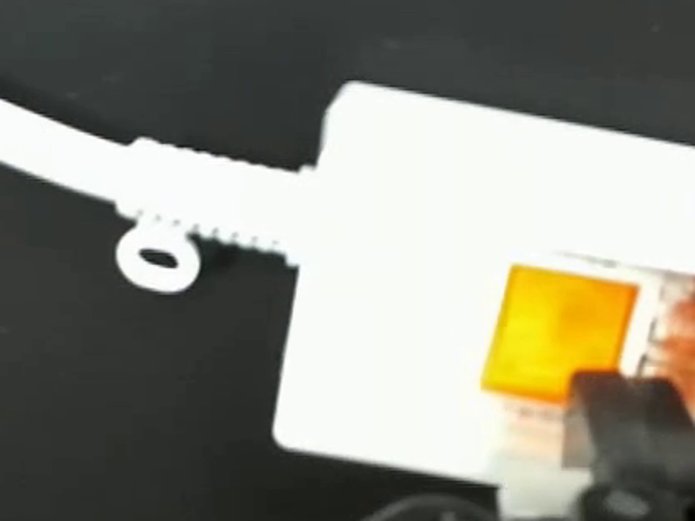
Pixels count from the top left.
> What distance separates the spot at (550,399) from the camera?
~186 mm
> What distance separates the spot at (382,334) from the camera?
~184 mm
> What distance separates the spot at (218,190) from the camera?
~198 mm
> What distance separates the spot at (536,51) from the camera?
~205 mm
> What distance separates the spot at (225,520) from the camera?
~241 mm
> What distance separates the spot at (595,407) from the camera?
~155 mm
